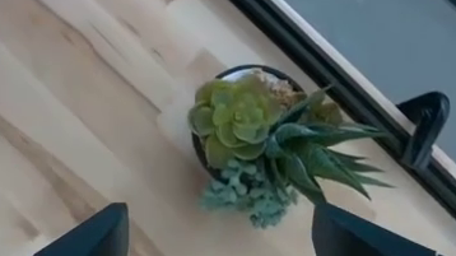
**How far must the fingertips go to be at the potted green plant at pixel [265, 139]? (Unit: cm)**
Approx. 19.8 centimetres.

